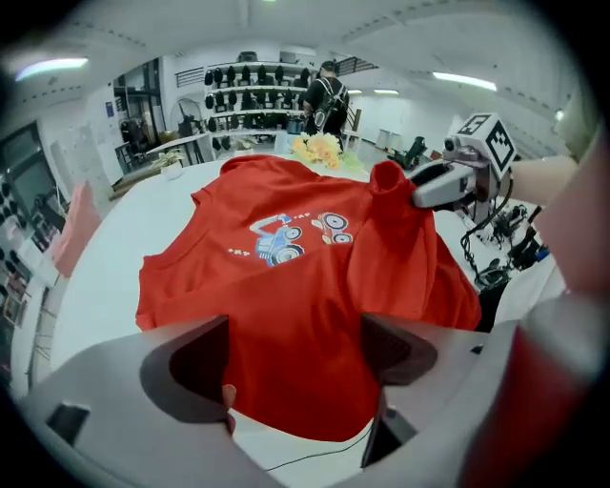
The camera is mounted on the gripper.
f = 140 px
1. Give me the range from the camera to the spot at <202, 166>. [cm]
38.0 centimetres
2. What distance is there between the spot at <213, 254> and the spot at <172, 256> in cm?
5.5 centimetres
3. How far is the spot at <212, 207> from the spot at <274, 219> in cm?
10.2 centimetres
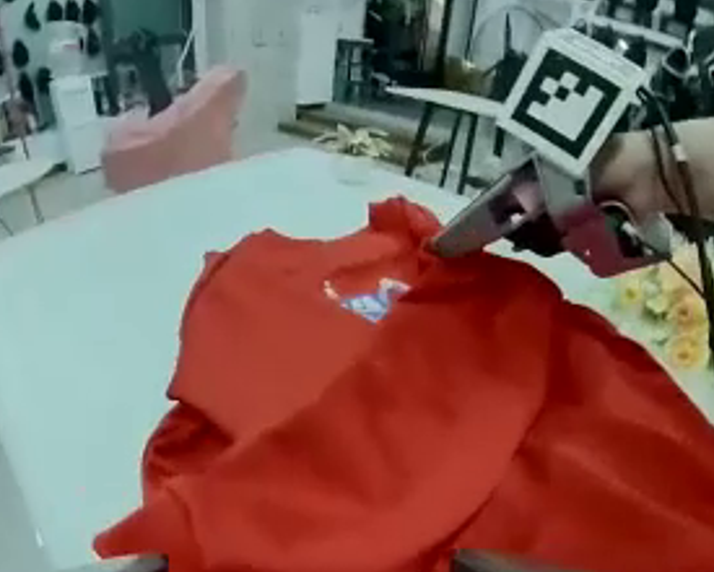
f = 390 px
4. Give me the range from the camera to the spot at <68, 497>. [cm]
16.5 centimetres
5. What distance is there between the spot at <68, 497> and the spot at <312, 40> in cm?
500.4 centimetres
6. How far is the spot at <338, 107> from the spot at <86, 448> in cm?
502.4 centimetres
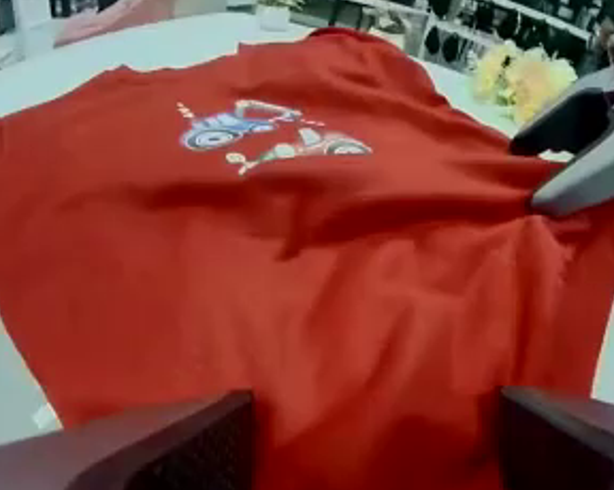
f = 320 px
7. Give me the range from the camera to the spot at <246, 322>. [cm]
12.9 centimetres
8. What distance is there between the spot at <384, 248> and the spot at <246, 322> in cm?
7.6 centimetres
9. How far is the spot at <393, 352> from the spot at <412, 278> in cm?
3.9 centimetres
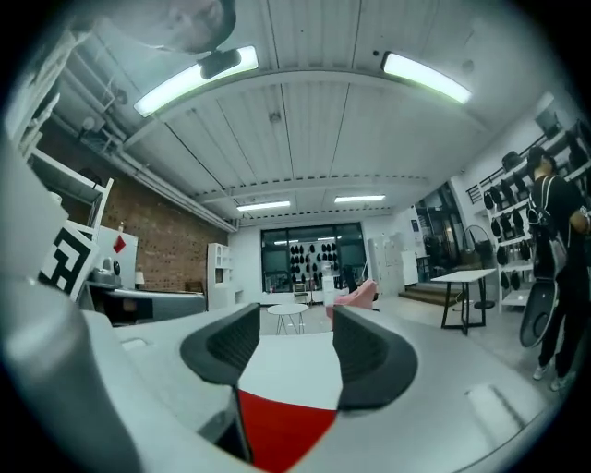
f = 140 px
10. Give me the range from the camera to the spot at <245, 139>. [cm]
168.2 centimetres
11. What distance is there between the spot at <208, 288> and the spot at <239, 233> in cm?
210.5 centimetres
12. How far is the spot at <294, 288> from the spot at <421, 263> in cm?
442.1 centimetres
